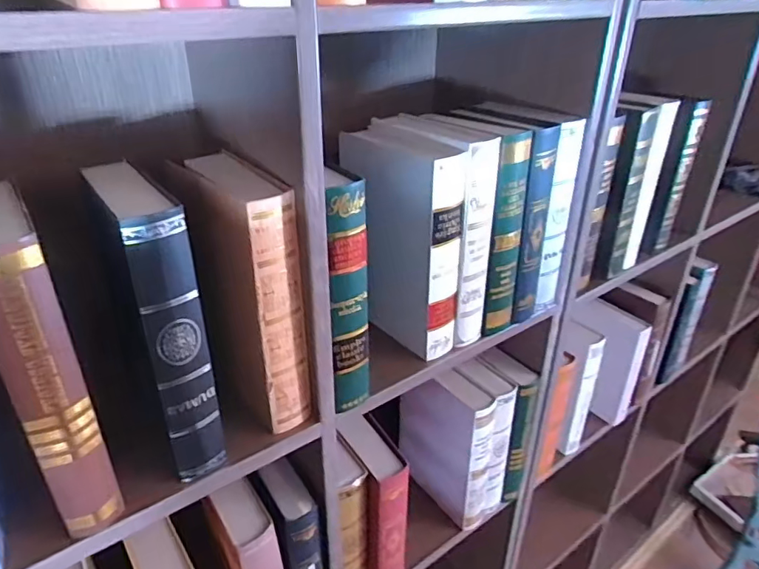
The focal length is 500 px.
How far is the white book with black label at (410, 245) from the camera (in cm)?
61.9
